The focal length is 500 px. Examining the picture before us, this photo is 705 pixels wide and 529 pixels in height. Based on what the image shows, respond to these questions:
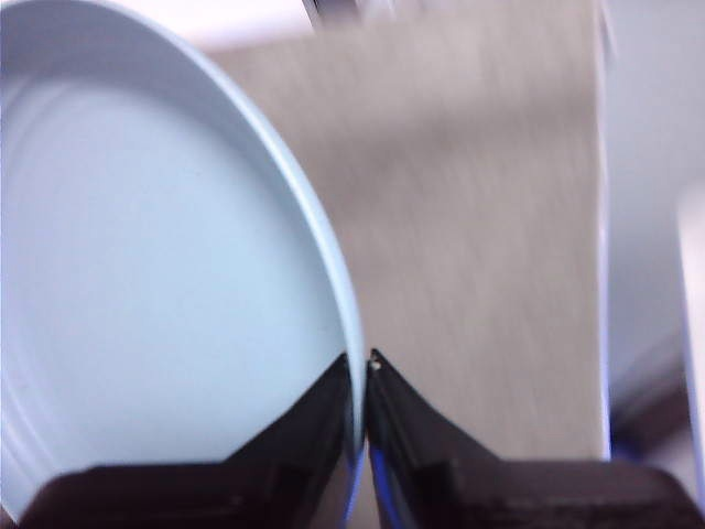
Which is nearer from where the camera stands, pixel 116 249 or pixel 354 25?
pixel 116 249

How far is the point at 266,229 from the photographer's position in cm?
14.8

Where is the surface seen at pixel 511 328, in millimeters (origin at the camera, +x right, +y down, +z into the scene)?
(115, 48, 381)

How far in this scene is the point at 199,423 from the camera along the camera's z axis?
17.1 centimetres

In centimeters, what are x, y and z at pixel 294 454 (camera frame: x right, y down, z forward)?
(-1.1, 3.1, 8.1)

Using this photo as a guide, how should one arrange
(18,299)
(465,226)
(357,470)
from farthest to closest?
(465,226), (18,299), (357,470)

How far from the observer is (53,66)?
15.9 centimetres

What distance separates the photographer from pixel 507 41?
62.8cm

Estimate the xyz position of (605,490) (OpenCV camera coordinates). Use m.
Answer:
(0.026, 0.024, 0.054)

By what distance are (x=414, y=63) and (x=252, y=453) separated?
0.660 m

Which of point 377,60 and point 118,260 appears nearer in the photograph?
point 118,260

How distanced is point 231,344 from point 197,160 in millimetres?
58

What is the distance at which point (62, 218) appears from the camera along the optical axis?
0.177m

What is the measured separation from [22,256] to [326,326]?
0.127m

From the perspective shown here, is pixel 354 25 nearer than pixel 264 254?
No

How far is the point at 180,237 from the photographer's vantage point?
0.525ft

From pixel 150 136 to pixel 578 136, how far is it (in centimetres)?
44.2

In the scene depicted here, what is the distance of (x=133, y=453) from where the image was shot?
0.186 meters

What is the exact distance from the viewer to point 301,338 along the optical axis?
14.9 cm

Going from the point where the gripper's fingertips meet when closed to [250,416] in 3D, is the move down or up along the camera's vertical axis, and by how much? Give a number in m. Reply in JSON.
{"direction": "down", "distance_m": 0.022}

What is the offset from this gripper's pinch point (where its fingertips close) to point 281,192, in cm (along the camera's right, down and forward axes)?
(-2.3, -4.8, 1.1)

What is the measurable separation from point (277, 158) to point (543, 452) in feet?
0.931

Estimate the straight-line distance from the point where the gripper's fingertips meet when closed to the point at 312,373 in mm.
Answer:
23

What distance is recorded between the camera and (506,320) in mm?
387

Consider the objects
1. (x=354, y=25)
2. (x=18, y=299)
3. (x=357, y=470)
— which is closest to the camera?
(x=357, y=470)

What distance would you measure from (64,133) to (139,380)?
88 mm

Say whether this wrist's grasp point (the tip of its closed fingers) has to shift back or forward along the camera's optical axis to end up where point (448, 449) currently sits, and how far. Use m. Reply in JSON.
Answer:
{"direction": "back", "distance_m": 0.051}
